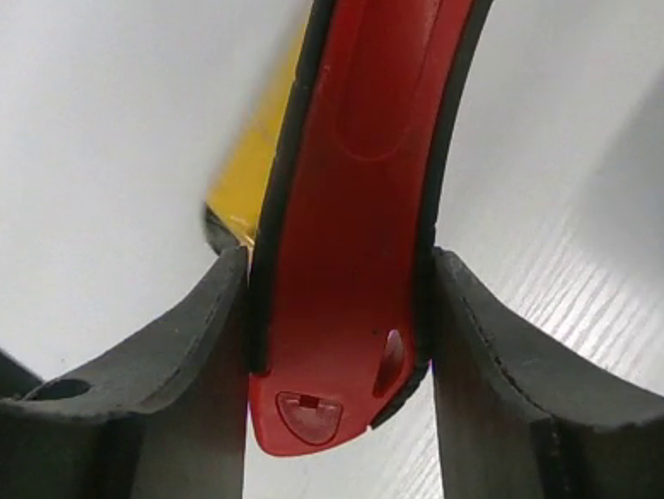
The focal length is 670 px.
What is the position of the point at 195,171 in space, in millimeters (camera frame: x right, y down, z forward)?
(-59, -34, 288)

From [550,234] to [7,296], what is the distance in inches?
9.53

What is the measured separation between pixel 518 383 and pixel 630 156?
8.47 inches

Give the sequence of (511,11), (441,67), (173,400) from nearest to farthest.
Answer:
1. (173,400)
2. (441,67)
3. (511,11)

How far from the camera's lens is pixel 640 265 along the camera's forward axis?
10.55 inches

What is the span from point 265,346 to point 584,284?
0.593 ft

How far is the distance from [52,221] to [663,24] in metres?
0.27

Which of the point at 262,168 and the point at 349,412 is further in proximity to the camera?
the point at 262,168

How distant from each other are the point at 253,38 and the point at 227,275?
0.18 m

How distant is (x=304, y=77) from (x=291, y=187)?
21 mm

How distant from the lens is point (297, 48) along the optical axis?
273 mm

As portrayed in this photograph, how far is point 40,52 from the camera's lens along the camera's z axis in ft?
0.95

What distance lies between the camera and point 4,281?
0.31m

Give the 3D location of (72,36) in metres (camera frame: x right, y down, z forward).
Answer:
(-0.113, -0.093, 0.287)

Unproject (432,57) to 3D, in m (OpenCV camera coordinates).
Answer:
(0.019, -0.036, 0.123)

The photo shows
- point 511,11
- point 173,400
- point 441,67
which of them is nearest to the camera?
point 173,400

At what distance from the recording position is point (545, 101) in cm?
26.3

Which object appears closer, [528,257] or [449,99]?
[449,99]

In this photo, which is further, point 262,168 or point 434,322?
point 262,168

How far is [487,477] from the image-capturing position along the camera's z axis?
8.0 cm

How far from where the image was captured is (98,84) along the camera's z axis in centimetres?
28.8

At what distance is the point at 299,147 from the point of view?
0.13 meters

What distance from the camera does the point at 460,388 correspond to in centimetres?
9.8
